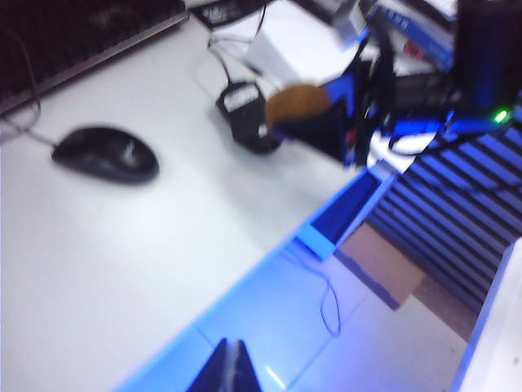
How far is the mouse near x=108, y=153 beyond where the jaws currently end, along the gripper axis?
29.4 cm
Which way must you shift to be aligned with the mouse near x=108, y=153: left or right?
Left
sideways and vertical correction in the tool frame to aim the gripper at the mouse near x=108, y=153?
Left: 16.0 cm, down: 6.8 cm
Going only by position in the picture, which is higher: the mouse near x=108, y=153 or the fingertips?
The mouse near x=108, y=153
